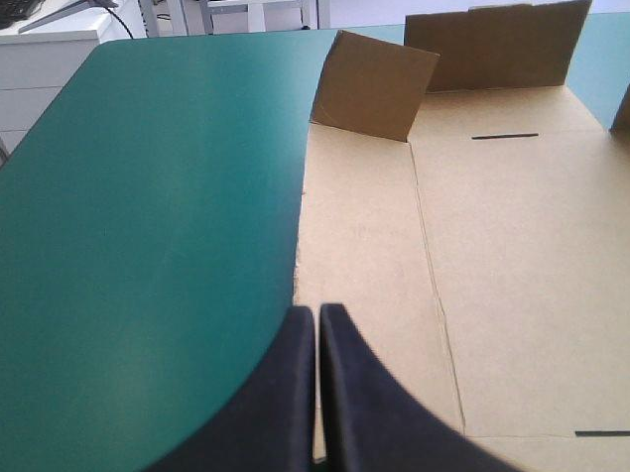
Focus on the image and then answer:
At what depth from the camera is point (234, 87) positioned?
58.5 cm

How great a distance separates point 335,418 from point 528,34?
19.58 inches

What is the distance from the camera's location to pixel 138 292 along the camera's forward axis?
0.354 m

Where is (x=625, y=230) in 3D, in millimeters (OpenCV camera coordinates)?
(232, -4, 373)

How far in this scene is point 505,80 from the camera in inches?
20.48

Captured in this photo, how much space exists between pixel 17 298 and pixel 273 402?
1.132 ft

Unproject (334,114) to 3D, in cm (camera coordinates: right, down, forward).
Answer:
(1.9, -11.4, 45.6)

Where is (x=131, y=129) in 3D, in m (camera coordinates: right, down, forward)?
(-0.196, -0.115, 0.522)

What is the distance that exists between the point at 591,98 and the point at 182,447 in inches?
22.93

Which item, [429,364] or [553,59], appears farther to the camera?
[553,59]

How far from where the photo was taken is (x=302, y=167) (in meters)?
0.461

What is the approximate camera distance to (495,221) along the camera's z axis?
38.5 cm

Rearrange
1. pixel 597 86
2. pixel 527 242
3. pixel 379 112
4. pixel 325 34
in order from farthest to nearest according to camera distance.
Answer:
pixel 325 34 > pixel 597 86 > pixel 379 112 > pixel 527 242

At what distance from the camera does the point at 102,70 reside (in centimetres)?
63.4

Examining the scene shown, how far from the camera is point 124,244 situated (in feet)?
1.284

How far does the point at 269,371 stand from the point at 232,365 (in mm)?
231

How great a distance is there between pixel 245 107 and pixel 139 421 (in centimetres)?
36.4

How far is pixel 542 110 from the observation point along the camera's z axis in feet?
1.639

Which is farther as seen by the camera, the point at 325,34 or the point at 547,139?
the point at 325,34

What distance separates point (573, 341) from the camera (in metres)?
0.306

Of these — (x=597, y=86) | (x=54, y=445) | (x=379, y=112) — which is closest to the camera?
(x=54, y=445)

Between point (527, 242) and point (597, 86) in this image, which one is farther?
point (597, 86)

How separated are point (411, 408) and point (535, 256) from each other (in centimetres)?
31.6
